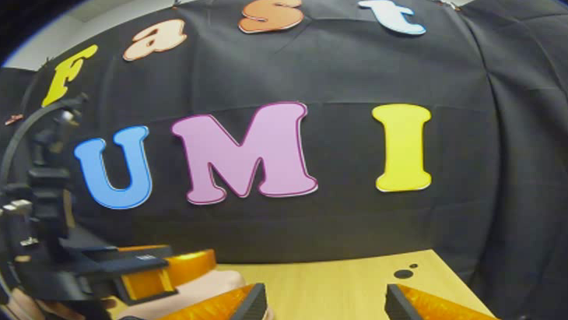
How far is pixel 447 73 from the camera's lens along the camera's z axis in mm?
585

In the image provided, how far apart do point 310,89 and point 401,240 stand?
0.558 m

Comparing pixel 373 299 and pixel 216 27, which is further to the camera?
pixel 216 27

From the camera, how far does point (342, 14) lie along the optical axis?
59.9 centimetres

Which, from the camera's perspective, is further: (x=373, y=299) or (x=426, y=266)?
(x=426, y=266)

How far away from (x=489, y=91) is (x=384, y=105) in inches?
16.54

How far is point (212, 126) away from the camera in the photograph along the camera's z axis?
0.628 metres

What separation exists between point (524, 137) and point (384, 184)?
52.8 centimetres

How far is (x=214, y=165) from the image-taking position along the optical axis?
2.080 ft

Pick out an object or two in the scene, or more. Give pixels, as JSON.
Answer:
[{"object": "pink suitcase", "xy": [213, 285]}]

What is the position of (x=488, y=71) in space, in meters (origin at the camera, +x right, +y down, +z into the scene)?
(0.662, -0.391, 0.571)

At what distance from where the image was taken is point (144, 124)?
25.22 inches

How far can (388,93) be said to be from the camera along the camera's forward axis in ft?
1.968

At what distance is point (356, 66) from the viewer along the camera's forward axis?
60.1 cm

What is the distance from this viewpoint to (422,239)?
63.1 centimetres

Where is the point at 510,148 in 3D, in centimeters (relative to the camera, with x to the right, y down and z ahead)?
(72.5, -8.5, 55.2)

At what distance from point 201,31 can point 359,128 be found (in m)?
0.581
